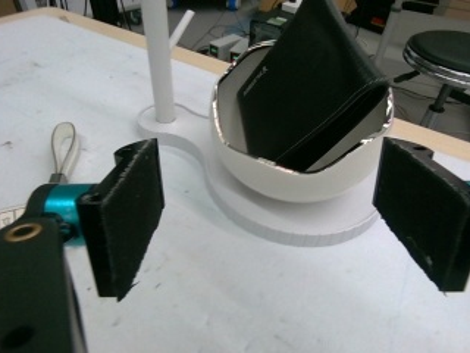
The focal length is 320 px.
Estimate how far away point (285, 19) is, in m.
1.52
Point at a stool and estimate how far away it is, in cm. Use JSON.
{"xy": [469, 62], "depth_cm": 84.8}
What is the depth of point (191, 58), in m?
0.51
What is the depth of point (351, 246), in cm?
24.3
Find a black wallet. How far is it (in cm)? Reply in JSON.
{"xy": [316, 86], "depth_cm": 20.5}
